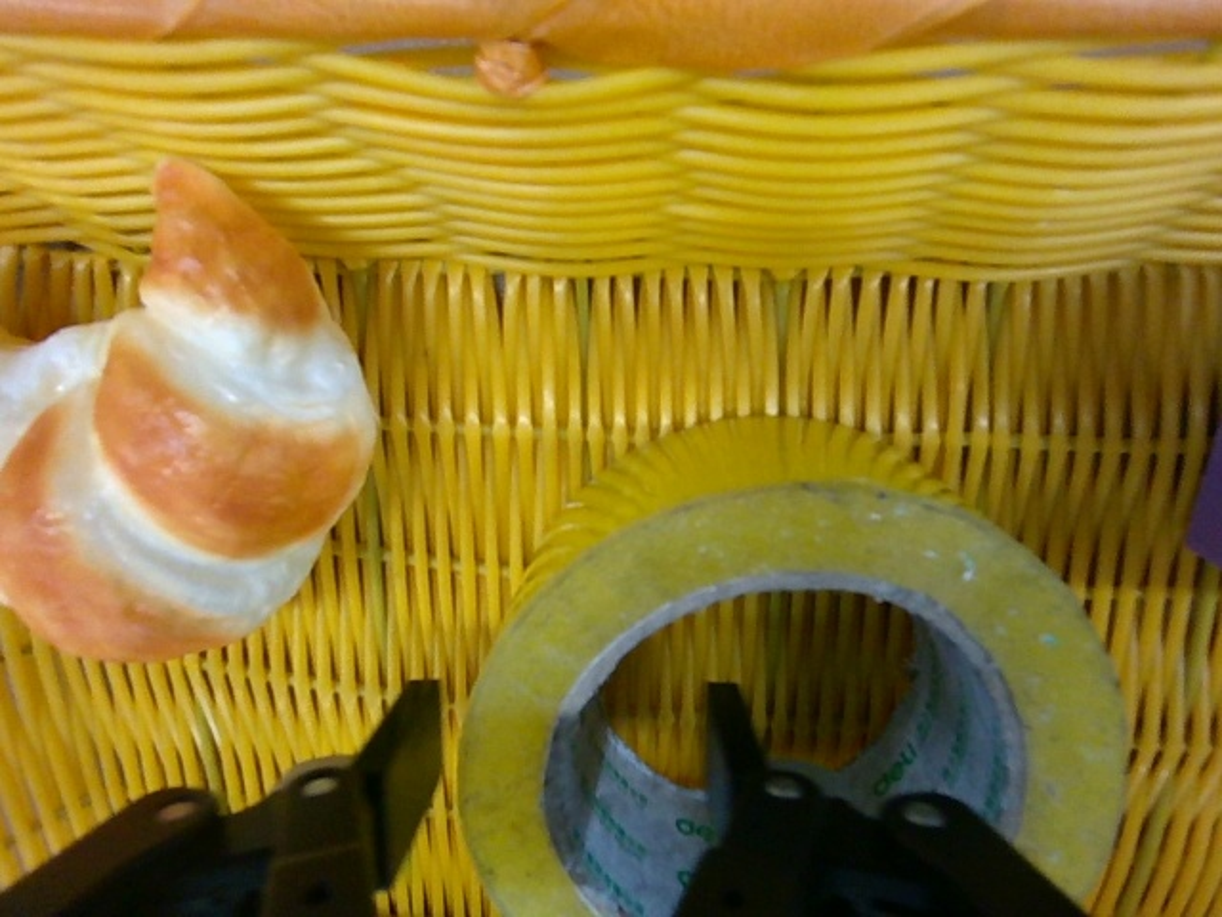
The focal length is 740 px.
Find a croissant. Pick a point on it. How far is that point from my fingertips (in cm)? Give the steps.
Where the fingertips would meet: at (570, 746), depth ≈ 16.4 cm
Croissant: at (189, 461), depth ≈ 11.5 cm
Ahead = object depth - fingertip depth = 11.5 - 16.4 = -4.9 cm
Right of the fingertips ≈ -5.6 cm
Down from the fingertips ≈ -6.3 cm
Total distance = √(ahead² + right² + down²) = √((-4.9)² + (-5.6)² + (-6.3)²) = 9.7 cm
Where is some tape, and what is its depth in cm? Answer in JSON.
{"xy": [804, 554], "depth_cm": 11.1}
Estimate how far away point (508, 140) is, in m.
0.110
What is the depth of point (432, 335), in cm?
15.6
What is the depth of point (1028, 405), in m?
0.153
